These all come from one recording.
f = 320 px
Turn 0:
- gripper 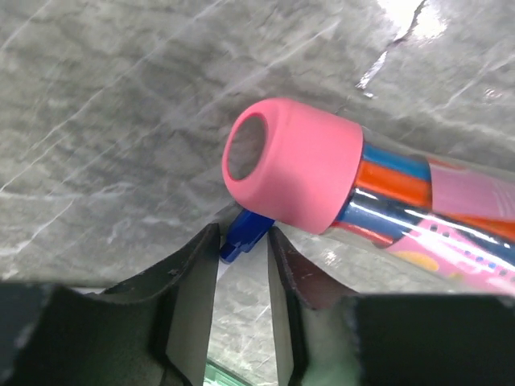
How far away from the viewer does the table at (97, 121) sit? 0.134 m
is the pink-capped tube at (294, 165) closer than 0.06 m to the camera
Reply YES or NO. NO
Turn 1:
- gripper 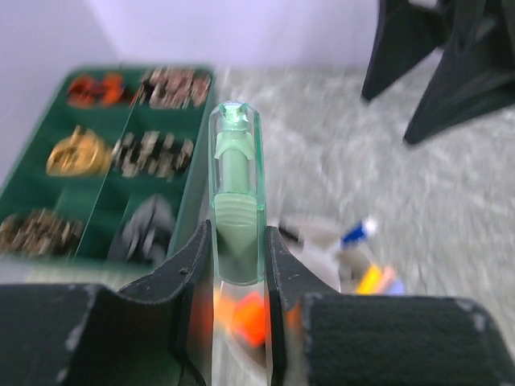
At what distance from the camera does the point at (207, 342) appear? 0.109 m
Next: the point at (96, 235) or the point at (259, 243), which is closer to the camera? The point at (259, 243)
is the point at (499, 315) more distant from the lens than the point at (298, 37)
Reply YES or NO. NO
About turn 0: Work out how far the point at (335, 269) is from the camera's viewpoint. 0.160 m
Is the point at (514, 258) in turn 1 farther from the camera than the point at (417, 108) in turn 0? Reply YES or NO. YES
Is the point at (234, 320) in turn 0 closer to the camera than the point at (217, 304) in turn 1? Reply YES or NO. YES
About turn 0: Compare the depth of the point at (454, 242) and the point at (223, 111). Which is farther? The point at (223, 111)
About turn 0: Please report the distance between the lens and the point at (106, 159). 0.141 m
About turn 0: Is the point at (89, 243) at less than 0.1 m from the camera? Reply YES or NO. NO
